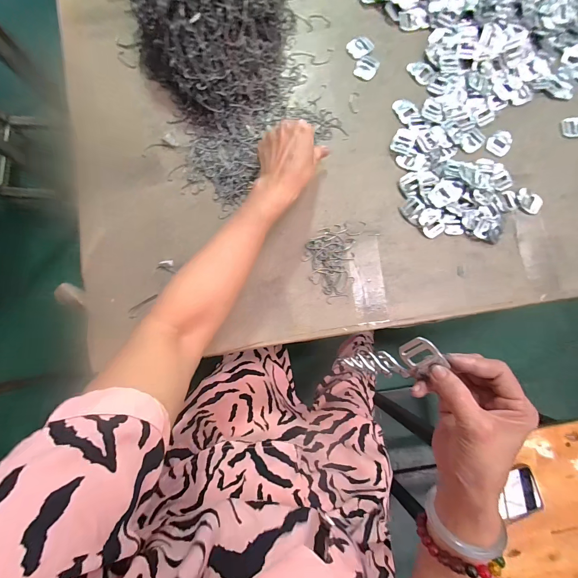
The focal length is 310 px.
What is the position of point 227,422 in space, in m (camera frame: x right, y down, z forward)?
(-0.096, 0.211, 0.472)

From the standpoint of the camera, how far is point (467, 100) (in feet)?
1.559

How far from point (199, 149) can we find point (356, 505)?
54.2cm

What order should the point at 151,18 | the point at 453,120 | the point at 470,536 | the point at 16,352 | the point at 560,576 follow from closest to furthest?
the point at 470,536, the point at 151,18, the point at 453,120, the point at 560,576, the point at 16,352

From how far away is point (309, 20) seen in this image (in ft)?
1.645

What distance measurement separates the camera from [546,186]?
0.474m

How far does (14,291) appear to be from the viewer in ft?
4.145

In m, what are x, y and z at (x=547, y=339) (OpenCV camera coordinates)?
(1.082, 0.215, 1.282)

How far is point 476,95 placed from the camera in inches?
18.77

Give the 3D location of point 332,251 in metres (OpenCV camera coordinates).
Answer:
(0.061, -0.053, 0.441)

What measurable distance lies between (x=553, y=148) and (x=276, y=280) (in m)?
0.464

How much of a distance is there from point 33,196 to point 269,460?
1377 millimetres

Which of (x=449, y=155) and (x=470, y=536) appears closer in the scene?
(x=470, y=536)

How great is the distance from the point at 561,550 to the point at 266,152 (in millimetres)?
847

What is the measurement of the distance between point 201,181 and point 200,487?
406 mm

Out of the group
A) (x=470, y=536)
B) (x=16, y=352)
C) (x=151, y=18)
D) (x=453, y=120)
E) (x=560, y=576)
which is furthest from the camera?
(x=16, y=352)

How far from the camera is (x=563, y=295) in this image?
0.445m

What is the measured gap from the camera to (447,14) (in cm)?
48.8

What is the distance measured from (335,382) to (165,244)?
52.6cm

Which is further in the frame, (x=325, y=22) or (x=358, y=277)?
(x=325, y=22)

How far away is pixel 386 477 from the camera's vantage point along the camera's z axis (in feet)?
1.634

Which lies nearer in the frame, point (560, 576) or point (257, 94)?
point (257, 94)

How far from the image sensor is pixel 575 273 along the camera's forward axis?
18.59 inches
